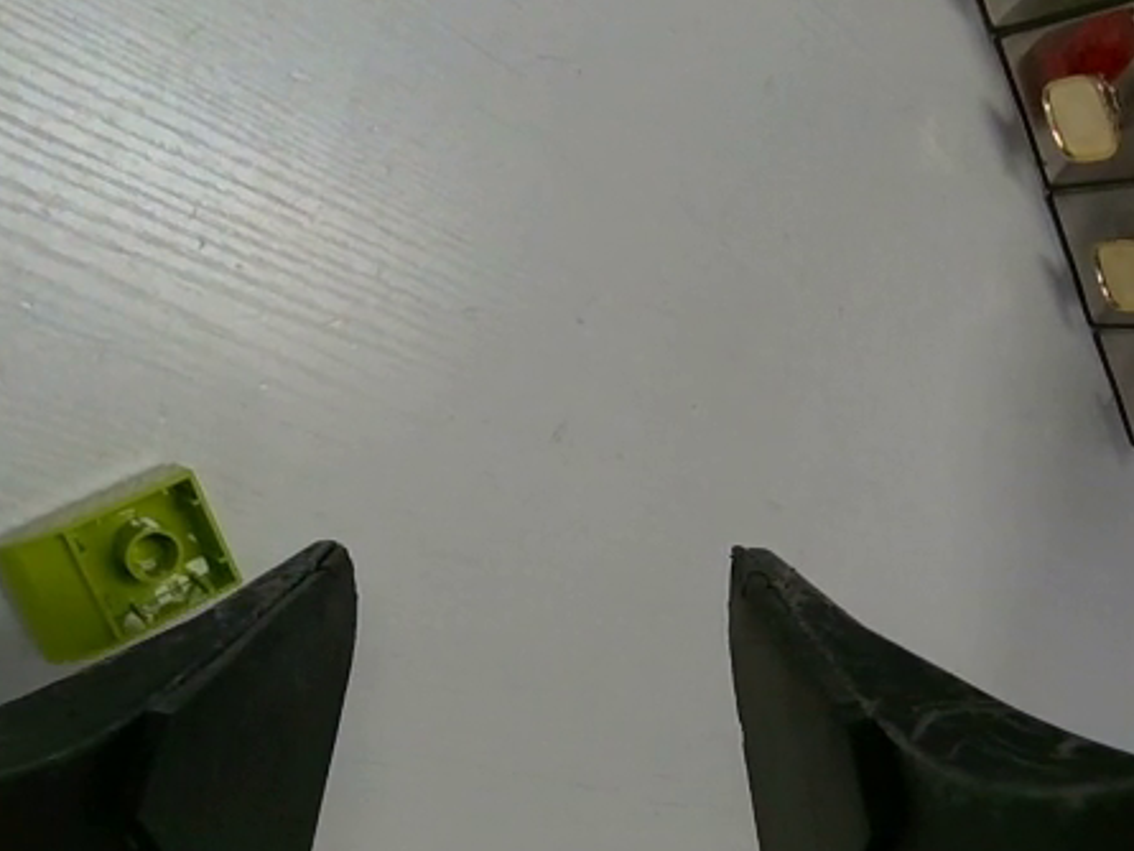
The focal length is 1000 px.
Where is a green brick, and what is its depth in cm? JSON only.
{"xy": [131, 559], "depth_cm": 23.9}
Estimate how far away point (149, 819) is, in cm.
7.9
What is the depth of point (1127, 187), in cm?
43.3
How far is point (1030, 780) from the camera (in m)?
0.063
